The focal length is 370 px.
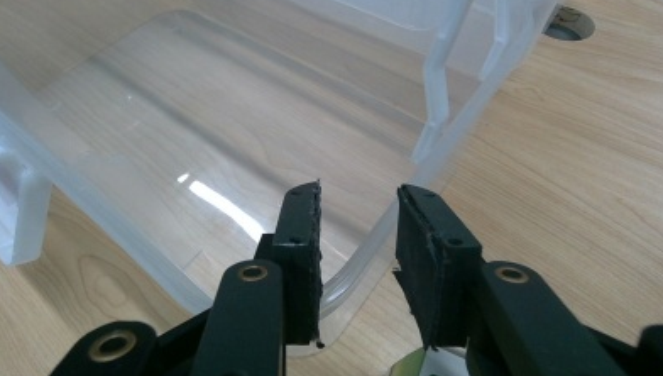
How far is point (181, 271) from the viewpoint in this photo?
0.683 ft

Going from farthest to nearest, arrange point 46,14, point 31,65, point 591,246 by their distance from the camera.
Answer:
point 46,14
point 31,65
point 591,246

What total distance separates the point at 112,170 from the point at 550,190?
288 mm

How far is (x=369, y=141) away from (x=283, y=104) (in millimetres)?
73

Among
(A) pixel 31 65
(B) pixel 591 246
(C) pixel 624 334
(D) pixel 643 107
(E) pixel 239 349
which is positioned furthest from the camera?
(A) pixel 31 65

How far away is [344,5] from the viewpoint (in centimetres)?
34.5

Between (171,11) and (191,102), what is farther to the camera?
(171,11)

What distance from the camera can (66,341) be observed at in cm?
18.9

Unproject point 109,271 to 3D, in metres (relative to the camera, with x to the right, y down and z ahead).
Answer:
(-0.128, 0.048, 0.209)

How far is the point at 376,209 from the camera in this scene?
0.23m

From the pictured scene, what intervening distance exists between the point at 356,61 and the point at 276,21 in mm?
93

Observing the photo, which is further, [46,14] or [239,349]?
[46,14]

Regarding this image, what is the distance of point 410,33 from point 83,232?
0.29 metres

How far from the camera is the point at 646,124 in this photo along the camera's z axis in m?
0.26

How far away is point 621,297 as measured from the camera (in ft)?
0.63

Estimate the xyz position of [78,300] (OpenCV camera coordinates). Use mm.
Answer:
(-140, 62, 200)

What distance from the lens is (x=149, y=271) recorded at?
0.21 metres

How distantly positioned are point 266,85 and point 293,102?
0.03 metres

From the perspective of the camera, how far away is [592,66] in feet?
0.95

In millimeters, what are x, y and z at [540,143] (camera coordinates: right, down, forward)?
(142, -30, 250)

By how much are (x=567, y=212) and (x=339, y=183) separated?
13.9 centimetres

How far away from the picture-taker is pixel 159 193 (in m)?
0.24

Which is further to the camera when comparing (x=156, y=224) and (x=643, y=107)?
(x=643, y=107)
